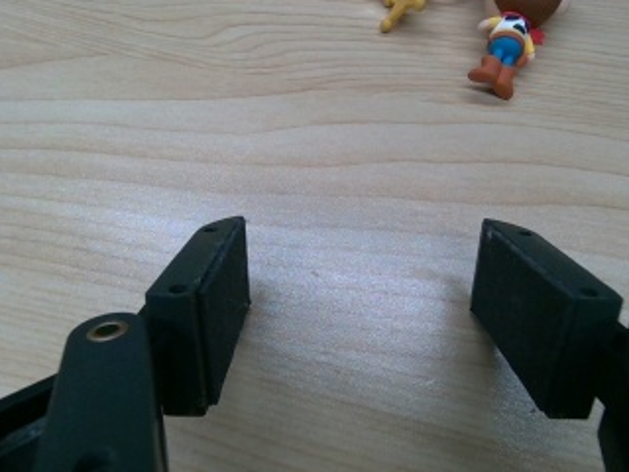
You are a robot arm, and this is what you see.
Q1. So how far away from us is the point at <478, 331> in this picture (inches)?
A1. 4.1

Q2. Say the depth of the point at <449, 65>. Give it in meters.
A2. 0.149

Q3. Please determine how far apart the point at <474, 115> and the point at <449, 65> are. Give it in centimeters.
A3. 2.4

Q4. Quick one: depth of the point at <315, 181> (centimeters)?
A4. 12.6

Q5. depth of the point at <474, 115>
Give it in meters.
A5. 0.138

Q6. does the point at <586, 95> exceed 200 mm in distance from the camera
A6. No

